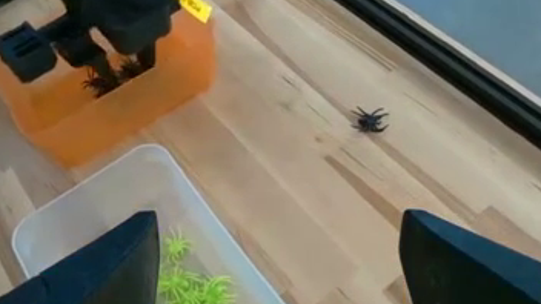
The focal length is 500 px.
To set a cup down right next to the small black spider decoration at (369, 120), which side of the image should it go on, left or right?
right
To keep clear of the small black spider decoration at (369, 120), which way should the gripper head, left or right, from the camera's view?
left
